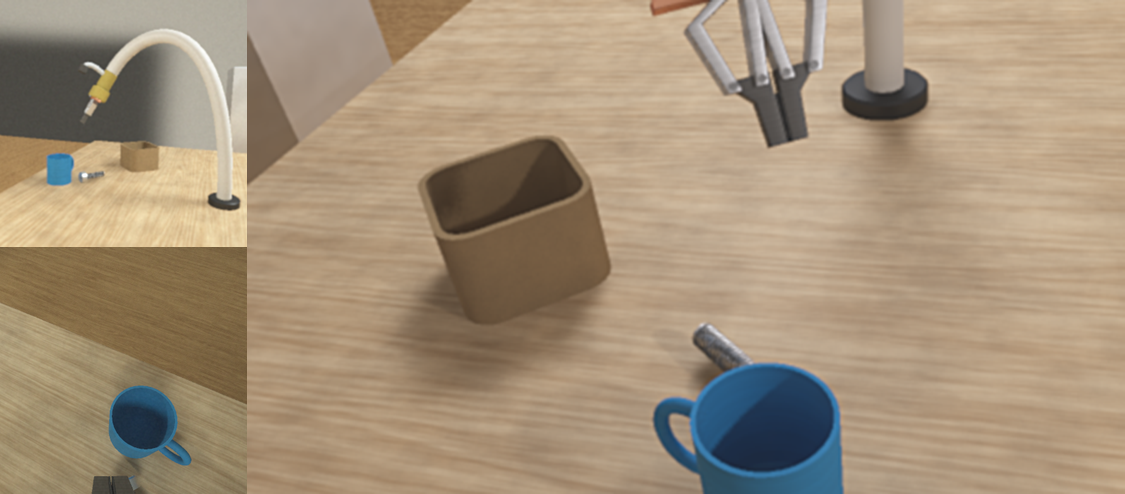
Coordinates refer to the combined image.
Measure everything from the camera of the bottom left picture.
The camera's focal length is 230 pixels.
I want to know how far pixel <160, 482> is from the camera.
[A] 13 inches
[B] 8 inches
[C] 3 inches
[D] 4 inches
[A]
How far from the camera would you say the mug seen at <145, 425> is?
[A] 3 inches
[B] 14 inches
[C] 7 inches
[B]
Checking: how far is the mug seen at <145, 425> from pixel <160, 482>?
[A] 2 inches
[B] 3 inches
[B]
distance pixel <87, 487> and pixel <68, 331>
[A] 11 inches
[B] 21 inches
[A]
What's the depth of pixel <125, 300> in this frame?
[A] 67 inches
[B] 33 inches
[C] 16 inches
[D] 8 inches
[A]
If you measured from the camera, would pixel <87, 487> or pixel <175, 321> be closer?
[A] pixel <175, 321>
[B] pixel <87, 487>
[B]
